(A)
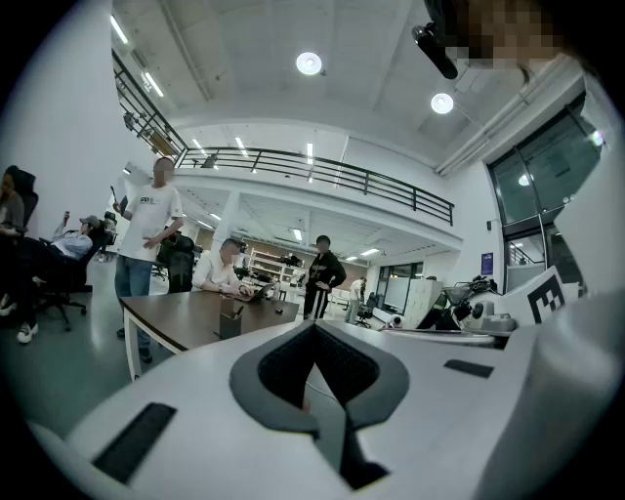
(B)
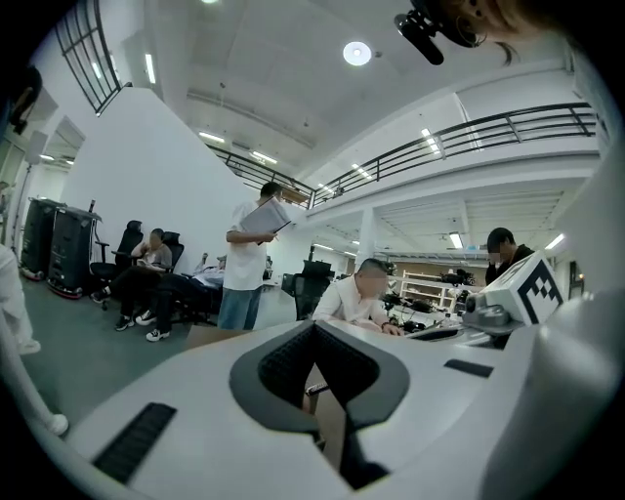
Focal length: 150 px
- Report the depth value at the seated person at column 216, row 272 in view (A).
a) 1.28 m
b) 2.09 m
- a
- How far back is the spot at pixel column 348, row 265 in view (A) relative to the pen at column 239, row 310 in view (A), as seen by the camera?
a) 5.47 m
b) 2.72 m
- a
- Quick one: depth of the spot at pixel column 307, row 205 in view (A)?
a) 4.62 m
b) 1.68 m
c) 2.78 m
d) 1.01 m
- c
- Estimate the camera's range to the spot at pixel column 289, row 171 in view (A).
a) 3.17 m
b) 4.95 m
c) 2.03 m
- a
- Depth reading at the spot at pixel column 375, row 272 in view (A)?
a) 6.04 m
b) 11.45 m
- a
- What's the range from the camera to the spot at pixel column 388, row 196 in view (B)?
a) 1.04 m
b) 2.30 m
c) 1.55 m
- b
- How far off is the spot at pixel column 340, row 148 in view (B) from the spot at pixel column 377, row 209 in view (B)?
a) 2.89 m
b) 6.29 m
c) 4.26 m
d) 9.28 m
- a
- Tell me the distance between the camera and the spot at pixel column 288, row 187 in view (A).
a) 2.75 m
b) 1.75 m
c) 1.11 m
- a
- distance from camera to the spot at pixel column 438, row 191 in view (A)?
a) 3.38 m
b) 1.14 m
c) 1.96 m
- a
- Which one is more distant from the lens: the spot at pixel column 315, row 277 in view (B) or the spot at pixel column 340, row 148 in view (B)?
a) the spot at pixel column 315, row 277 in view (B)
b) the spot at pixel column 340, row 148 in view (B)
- b
